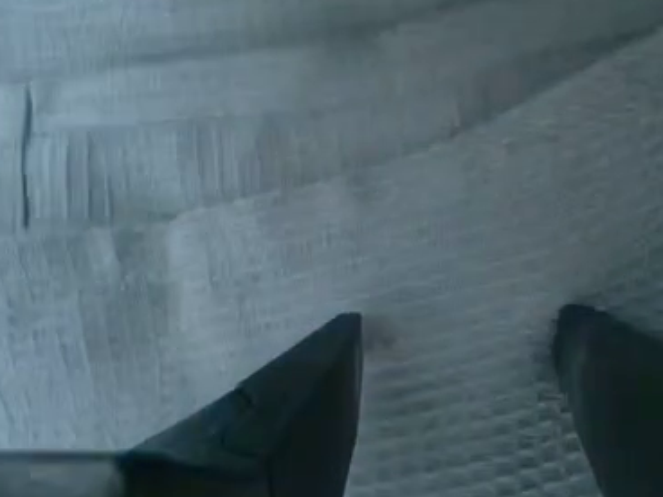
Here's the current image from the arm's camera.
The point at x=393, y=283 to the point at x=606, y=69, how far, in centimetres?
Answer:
Close to 6.1 centimetres.
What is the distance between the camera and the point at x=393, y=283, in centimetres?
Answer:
Depth: 11.7 centimetres.
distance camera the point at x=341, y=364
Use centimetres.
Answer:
Roughly 8.5 centimetres from the viewpoint.
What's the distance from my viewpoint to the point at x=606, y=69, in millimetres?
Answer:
The point at x=606, y=69 sits about 110 millimetres away.
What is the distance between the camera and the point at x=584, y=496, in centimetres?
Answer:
Approximately 10.2 centimetres.
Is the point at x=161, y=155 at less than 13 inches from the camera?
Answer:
yep
